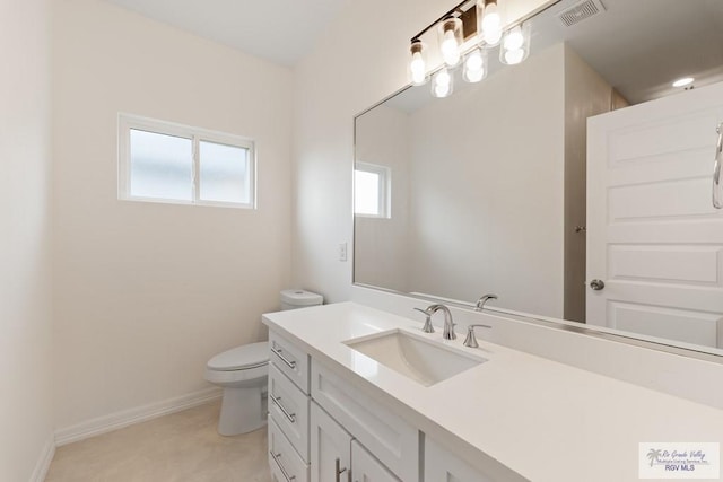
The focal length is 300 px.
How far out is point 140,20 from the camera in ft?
6.32

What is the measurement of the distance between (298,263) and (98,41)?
188 cm

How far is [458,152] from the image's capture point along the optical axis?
1.25 metres

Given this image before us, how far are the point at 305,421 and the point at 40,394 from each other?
1.49 metres

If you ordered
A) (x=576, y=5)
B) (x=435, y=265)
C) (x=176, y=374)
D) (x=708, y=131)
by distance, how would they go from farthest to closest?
(x=176, y=374), (x=435, y=265), (x=576, y=5), (x=708, y=131)

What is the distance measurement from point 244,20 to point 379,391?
2.38 m

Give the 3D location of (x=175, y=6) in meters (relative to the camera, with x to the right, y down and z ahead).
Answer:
(-1.17, -1.48, 1.86)

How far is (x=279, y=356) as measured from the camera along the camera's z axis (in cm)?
130

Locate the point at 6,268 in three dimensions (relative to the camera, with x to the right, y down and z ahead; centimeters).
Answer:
(-134, 10, 112)

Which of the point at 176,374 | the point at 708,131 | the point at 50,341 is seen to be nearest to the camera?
the point at 708,131

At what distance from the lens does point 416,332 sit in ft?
3.89

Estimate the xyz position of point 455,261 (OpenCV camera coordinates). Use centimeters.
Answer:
(40, 9, 126)

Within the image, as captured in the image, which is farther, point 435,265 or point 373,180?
point 373,180

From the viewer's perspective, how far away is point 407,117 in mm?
1470

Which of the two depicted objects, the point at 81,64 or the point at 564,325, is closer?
the point at 564,325

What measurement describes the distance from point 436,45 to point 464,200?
71 centimetres

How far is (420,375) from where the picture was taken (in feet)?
3.64

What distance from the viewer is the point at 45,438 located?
157 cm

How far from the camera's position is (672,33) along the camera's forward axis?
30.1 inches

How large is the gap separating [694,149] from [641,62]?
28 centimetres

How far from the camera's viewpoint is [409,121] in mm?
1458

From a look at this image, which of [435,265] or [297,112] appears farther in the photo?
[297,112]

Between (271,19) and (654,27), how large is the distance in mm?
2040
